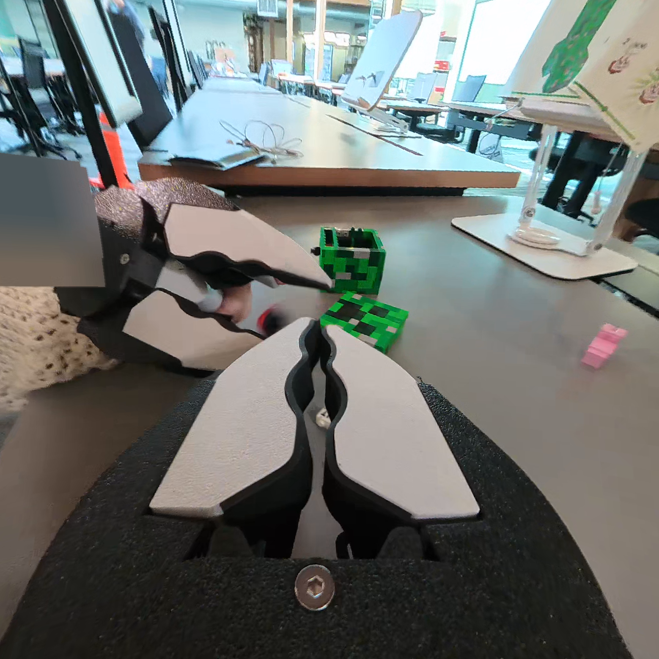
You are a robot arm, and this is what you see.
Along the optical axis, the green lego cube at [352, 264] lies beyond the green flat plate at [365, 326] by 5.8 cm.
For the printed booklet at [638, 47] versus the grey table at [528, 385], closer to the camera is the grey table.
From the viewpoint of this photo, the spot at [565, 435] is 23.7 cm away.
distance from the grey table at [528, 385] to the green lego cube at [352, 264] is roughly 19.3 cm
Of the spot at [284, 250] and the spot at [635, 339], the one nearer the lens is the spot at [284, 250].
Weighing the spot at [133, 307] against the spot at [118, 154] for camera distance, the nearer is the spot at [133, 307].
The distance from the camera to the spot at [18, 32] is 428.1 cm.
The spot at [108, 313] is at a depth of 17.3 cm.
